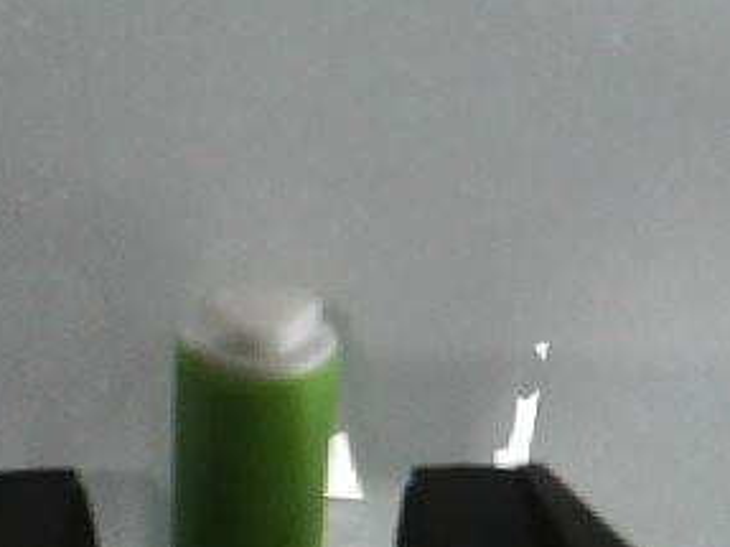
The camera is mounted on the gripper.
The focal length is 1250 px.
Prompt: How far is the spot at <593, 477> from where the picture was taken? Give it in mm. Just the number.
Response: 140

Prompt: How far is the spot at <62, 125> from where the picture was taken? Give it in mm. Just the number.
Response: 120

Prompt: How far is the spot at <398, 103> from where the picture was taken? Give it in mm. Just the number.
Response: 124

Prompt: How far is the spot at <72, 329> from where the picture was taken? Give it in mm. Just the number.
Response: 127

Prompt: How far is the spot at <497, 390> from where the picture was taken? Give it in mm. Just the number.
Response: 136

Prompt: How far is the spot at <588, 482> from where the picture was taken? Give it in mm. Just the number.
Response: 140

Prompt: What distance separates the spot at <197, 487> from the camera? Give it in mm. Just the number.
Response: 125

